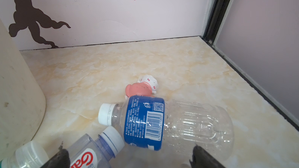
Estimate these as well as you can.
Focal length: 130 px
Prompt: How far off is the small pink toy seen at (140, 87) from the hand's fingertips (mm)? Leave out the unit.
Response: 141

